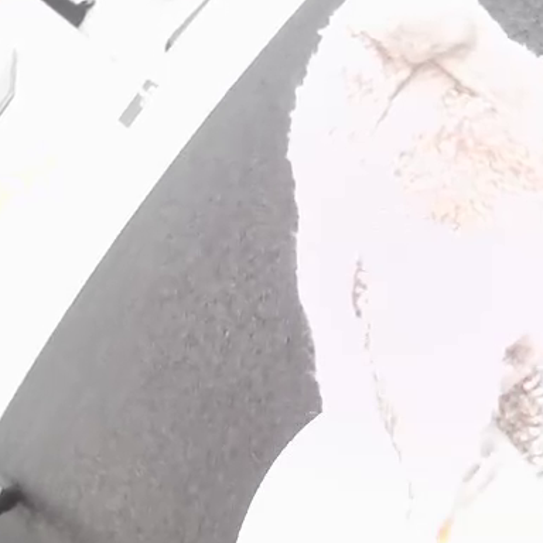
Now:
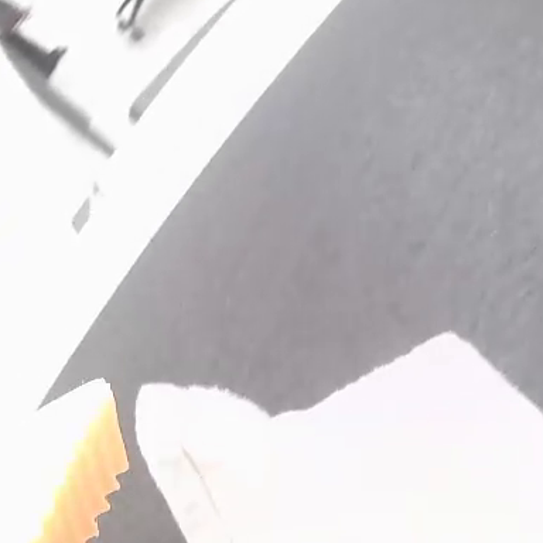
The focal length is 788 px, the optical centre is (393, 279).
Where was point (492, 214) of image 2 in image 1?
out of view
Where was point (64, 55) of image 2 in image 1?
[92, 7]
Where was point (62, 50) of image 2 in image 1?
[90, 2]
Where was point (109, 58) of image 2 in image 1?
[138, 9]
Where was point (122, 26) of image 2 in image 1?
out of view
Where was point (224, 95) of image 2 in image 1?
out of view
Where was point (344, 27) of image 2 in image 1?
out of view
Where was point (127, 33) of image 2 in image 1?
out of view
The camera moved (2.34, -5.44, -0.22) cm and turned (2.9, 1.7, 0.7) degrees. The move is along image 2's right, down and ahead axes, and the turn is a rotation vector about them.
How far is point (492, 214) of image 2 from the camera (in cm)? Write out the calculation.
Match in image 1: out of view, so can't triangulate
Depth ≈ 31.8 cm
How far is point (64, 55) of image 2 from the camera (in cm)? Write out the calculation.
Match in image 1: (92, 7)
Lens distortion: too large to triangulate
Depth ≈ 405.7 cm
